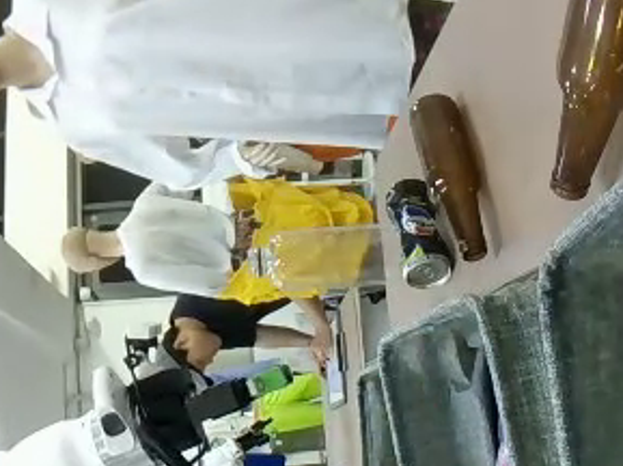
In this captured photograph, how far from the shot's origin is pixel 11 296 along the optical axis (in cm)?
448.1

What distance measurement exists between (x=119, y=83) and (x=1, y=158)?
4437 mm

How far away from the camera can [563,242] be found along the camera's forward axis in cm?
38.7

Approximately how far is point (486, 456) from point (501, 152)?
0.937 feet

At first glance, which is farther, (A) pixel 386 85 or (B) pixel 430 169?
(A) pixel 386 85

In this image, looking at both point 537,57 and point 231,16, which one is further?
point 231,16

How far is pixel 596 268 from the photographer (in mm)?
413

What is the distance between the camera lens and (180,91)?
1286mm

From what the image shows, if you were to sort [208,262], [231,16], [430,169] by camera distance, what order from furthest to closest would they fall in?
[208,262]
[231,16]
[430,169]

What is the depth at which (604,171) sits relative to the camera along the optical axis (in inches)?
20.03

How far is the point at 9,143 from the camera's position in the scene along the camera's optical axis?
207.24 inches

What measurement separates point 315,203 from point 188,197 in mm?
439

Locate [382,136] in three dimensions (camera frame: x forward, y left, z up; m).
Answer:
(1.387, -0.127, 0.172)

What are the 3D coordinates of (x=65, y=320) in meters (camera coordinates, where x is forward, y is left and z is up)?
(5.258, 1.716, -0.591)

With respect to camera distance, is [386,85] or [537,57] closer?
[537,57]

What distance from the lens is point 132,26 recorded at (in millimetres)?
1213

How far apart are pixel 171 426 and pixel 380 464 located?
37.6 cm

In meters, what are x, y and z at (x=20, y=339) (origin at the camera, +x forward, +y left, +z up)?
(4.508, 1.772, -0.627)

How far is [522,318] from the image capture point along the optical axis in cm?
49.6

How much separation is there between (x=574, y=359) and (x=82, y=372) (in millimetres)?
5133

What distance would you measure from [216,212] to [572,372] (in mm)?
2276

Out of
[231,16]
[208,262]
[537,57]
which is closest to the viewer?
[537,57]

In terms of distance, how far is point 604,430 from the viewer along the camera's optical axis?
401 millimetres
